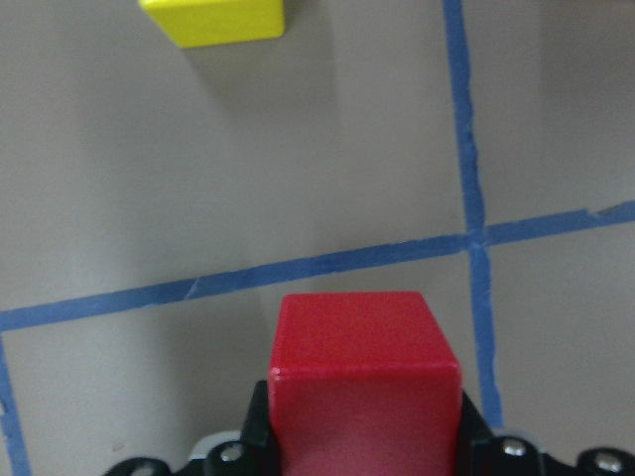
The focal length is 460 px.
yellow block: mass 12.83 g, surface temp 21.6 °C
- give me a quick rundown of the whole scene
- A red block sits between dark gripper jaws at the bottom of the view, above a light grey surface. Blue lines cross the surface like a grid. A yellow block is partly visible at the top left.
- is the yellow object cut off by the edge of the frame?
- Yes, at the top edge.
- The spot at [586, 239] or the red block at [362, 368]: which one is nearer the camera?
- the red block at [362, 368]
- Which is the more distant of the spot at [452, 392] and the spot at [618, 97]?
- the spot at [618, 97]
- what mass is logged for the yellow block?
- 12.83 g
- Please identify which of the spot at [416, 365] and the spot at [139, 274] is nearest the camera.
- the spot at [416, 365]
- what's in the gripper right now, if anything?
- A red block is between the gripper's dark jaws.
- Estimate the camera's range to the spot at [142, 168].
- ~224 millimetres
